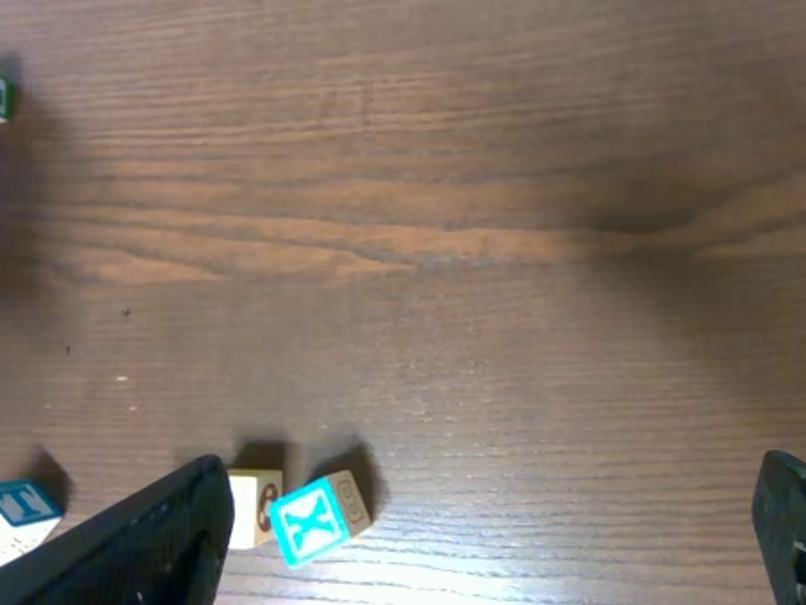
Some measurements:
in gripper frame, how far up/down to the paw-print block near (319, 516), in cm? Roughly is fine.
12 cm down
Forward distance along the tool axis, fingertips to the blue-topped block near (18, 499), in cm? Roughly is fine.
14 cm
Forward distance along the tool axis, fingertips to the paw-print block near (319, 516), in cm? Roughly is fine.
11 cm
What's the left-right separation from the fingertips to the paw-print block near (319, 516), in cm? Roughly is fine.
7 cm left
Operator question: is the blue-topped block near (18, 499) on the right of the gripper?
no
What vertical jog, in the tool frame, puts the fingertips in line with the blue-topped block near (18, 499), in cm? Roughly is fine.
14 cm down
